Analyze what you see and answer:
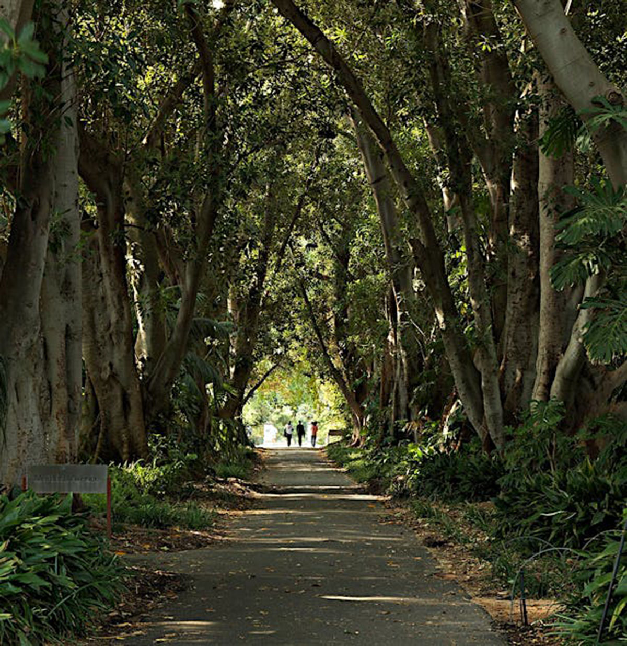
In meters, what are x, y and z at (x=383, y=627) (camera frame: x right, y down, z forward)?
(0.55, 2.40, 8.52)

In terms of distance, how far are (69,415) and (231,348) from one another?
26.2 meters

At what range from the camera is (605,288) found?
13.7 metres

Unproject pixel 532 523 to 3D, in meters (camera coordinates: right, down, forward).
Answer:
(2.48, 2.28, 12.26)

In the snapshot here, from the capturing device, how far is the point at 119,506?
50.4 ft

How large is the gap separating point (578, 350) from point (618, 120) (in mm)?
5066

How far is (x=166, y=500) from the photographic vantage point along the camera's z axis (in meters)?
18.5

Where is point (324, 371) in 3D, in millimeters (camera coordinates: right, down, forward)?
(458, 2078, 46188)

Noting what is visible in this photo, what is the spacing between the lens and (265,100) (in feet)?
60.8

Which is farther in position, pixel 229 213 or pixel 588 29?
pixel 229 213

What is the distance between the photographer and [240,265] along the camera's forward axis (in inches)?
1189

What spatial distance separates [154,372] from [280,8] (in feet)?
23.1

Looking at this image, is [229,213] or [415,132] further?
[415,132]

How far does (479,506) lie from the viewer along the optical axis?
16875 mm

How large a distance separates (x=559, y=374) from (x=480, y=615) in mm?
5659

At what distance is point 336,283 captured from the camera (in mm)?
37188

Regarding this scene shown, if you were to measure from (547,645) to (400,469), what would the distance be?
1597 centimetres

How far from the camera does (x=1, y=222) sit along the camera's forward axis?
291 inches

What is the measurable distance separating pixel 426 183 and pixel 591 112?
38.6 feet

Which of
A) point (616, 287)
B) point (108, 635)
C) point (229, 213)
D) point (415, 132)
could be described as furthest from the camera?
point (415, 132)

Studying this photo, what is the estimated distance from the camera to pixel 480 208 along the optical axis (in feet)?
67.7

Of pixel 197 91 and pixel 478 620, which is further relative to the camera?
pixel 197 91

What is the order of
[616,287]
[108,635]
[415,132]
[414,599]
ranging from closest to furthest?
[108,635]
[414,599]
[616,287]
[415,132]
